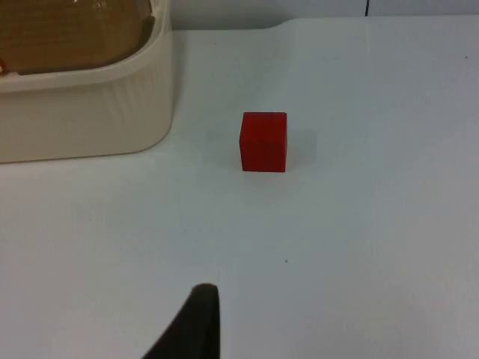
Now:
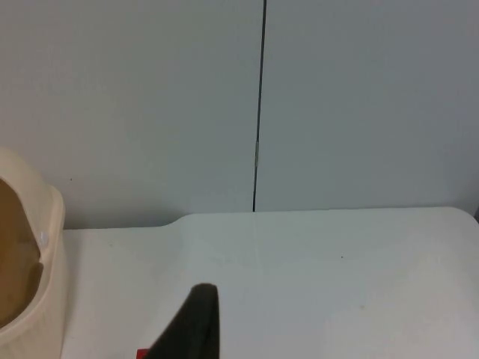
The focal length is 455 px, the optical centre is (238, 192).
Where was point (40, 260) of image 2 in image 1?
[152, 14]
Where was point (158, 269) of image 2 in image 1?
[261, 65]
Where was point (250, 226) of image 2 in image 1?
[361, 29]
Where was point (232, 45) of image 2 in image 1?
out of view
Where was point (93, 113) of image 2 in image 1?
out of view
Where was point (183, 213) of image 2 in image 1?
[289, 15]
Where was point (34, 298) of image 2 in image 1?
[148, 42]
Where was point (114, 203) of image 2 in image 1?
[218, 0]
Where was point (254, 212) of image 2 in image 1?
[366, 16]
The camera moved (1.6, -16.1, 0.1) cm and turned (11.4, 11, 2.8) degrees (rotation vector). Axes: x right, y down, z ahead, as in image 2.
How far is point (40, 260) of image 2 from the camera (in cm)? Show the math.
In image 1: (152, 14)
Lens distortion: small
Corrected for the turn = (152, 14) rotated by (-11.4, -11, -2.8) degrees = (58, 112)
Shift in y = 112 - 260 = -148 px
Pixels from centre = 112 - 192 = -80 px
Depth = (focal length * move down - pixels from centre * move ahead) / shift = (455 * (-16.1) - (-80) * 0.1) / (-148) = (-7325.5 - (-8)) / (-148) = -7317.5 / (-148) = 49.4 cm
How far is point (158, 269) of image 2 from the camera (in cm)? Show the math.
In image 1: (261, 65)
Lens distortion: small
Corrected for the turn = (261, 65) rotated by (-11.4, -11, -2.8) degrees = (170, 159)
Shift in y = 159 - 269 = -110 px
Pixels from centre = 159 - 192 = -33 px
Depth = (focal length * move down - pixels from centre * move ahead) / shift = (455 * (-16.1) - (-33) * 0.1) / (-110) = (-7325.5 - (-3.3)) / (-110) = -7322.2 / (-110) = 66.6 cm
